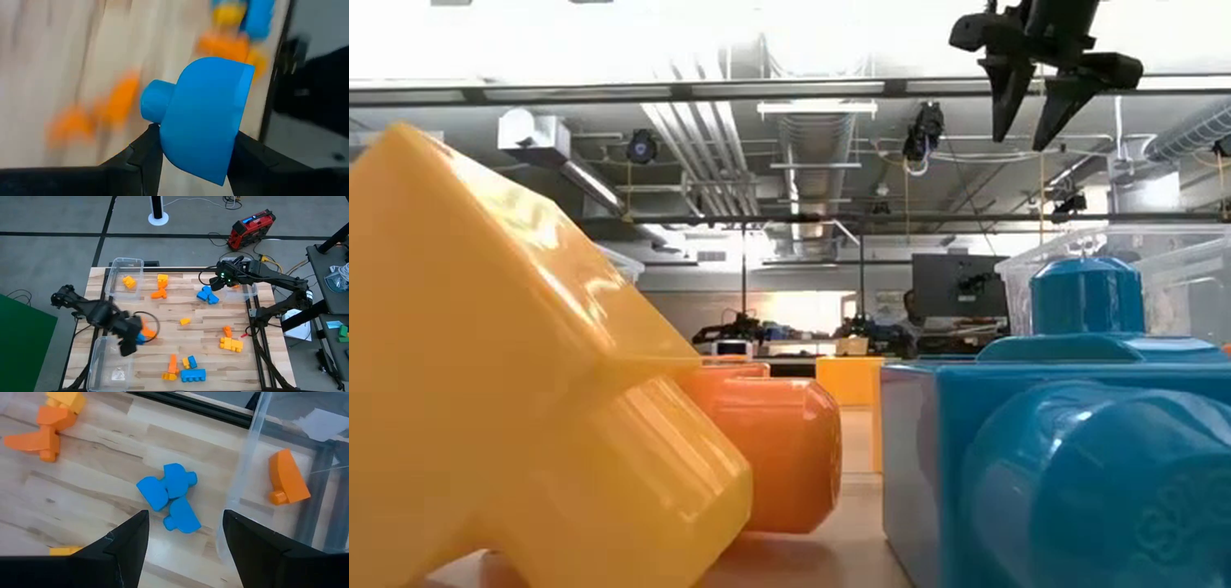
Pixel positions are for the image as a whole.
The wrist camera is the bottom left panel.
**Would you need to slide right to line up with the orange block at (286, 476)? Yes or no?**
yes

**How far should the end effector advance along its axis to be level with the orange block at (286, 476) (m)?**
0.207 meters

